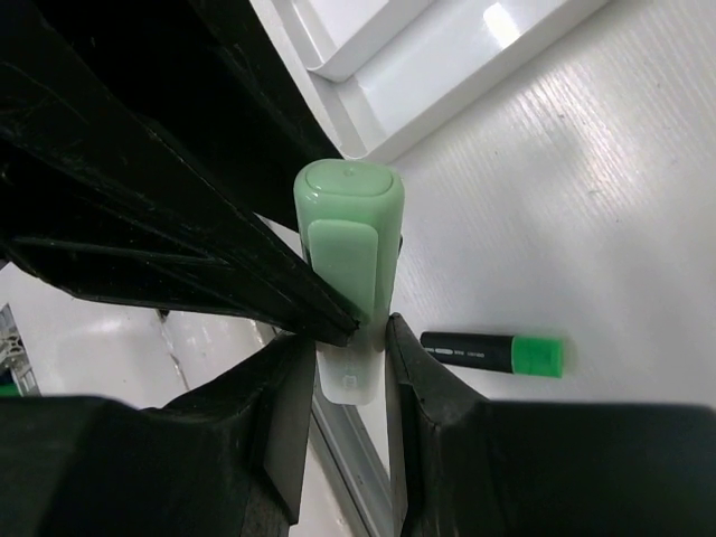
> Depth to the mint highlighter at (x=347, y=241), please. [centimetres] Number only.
9.4
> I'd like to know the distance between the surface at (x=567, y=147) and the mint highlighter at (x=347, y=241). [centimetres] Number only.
25.4
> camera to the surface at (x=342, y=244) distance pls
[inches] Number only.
3.7
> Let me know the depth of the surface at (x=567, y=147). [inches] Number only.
11.5
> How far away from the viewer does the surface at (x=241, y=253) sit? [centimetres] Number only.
8.9
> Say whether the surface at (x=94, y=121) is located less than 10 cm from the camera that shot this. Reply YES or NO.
YES
